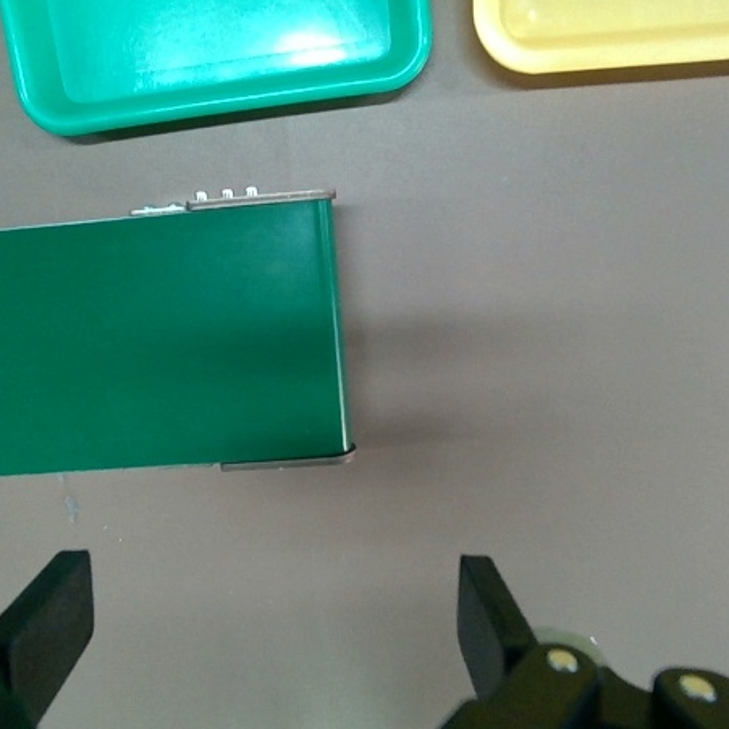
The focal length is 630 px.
Which half of the picture (right or left) would you mask so that the part of the yellow tray @ x=550, y=10 disappears? right
Suppose the yellow tray @ x=550, y=10 moved straight down the image without any sideways drift. Would it end up in the right half of the frame? yes
